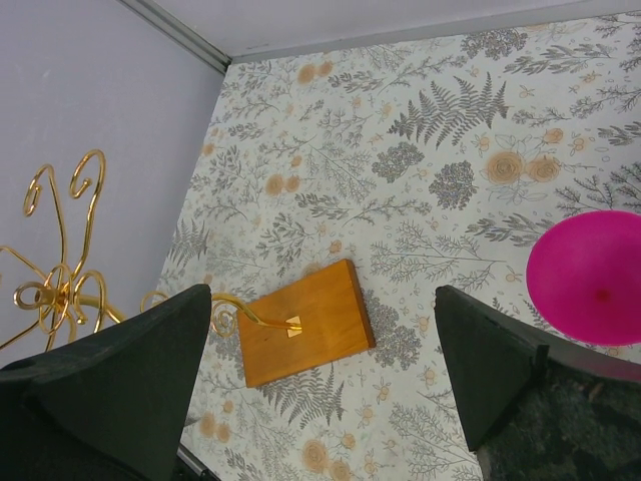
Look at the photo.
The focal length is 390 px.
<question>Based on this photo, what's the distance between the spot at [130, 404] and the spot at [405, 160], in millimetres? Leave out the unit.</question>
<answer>487</answer>
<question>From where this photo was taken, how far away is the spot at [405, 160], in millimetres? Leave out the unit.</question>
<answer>526</answer>
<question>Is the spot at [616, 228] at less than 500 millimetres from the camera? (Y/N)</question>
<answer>Y</answer>
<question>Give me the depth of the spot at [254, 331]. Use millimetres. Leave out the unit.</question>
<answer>587</answer>
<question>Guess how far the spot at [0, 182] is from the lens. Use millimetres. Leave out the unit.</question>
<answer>617</answer>
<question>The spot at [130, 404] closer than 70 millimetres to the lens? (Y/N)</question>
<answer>N</answer>
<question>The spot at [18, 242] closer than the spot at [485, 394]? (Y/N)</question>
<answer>N</answer>
